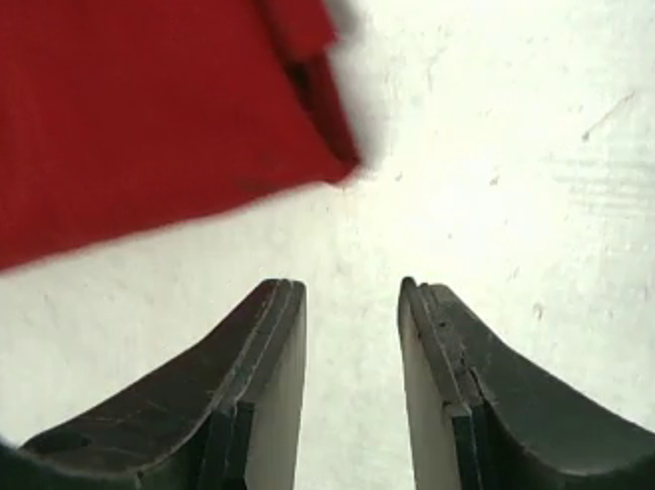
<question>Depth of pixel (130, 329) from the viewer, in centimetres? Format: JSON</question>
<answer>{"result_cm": 38.8}</answer>
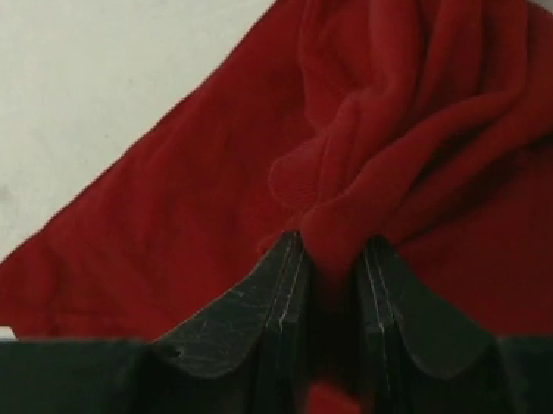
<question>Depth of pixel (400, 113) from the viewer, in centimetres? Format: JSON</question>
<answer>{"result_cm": 16.9}</answer>
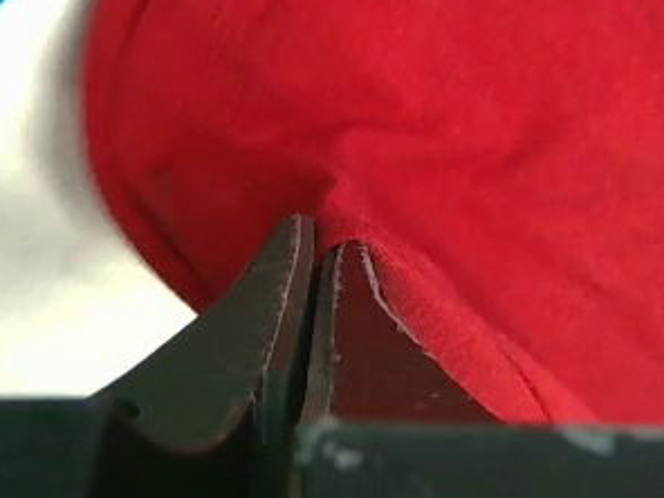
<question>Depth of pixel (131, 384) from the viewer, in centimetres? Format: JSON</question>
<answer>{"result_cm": 8.4}</answer>
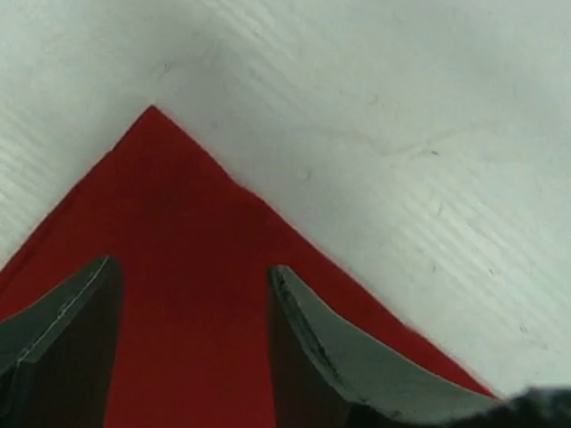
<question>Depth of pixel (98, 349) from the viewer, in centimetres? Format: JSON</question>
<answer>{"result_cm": 12.3}</answer>
